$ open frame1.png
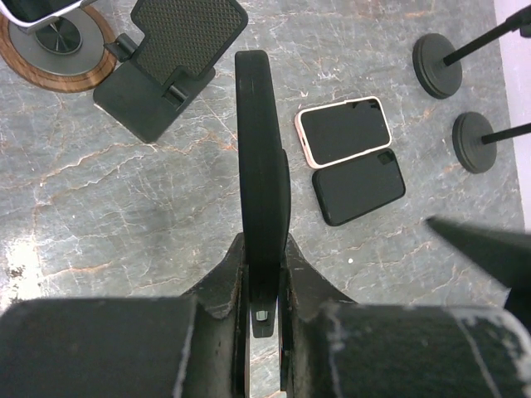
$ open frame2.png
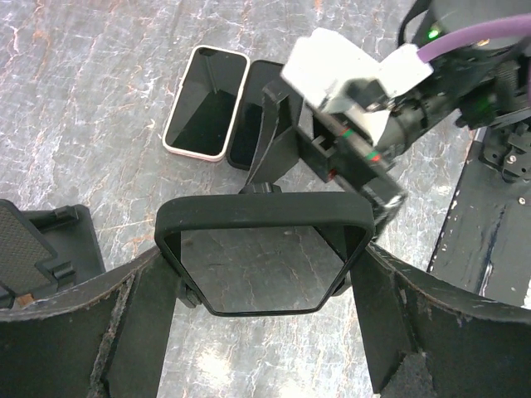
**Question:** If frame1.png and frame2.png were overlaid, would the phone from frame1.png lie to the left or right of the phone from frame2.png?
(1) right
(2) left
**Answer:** (1) right

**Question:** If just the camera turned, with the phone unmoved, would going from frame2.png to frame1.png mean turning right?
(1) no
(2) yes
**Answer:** (1) no

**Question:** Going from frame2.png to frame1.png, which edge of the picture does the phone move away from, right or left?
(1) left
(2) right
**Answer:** (1) left

